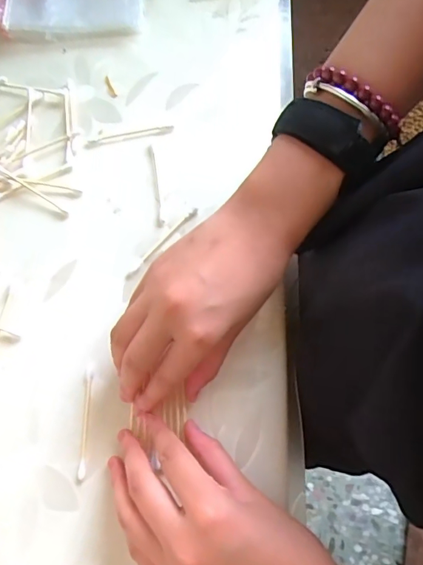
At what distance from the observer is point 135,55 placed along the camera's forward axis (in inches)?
14.92

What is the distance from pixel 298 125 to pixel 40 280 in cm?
20.2

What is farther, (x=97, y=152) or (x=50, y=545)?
(x=97, y=152)

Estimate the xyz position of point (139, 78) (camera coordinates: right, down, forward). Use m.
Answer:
(-0.059, -0.166, 0.374)

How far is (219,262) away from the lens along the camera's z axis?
254 mm

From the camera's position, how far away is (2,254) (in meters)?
0.332

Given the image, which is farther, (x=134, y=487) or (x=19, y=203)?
(x=19, y=203)

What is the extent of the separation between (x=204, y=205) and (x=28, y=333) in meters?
0.153

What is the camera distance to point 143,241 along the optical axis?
1.096 feet

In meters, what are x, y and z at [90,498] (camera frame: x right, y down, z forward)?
(-0.073, 0.130, 0.284)

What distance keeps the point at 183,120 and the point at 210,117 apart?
22mm

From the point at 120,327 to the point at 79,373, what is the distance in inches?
2.39

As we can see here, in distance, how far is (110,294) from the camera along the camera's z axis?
0.324 m

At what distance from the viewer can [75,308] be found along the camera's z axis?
1.052ft

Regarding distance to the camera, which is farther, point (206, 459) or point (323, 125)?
point (206, 459)

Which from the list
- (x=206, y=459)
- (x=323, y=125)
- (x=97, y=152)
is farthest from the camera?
(x=97, y=152)

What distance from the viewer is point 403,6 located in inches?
9.08

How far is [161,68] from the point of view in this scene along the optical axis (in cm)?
37.9

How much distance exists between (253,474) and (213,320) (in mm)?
112

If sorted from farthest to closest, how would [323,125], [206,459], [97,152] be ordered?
1. [97,152]
2. [206,459]
3. [323,125]

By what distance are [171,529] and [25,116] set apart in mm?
312

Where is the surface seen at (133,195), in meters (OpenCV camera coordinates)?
(-0.058, -0.065, 0.345)

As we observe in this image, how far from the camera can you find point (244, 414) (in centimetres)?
30.0
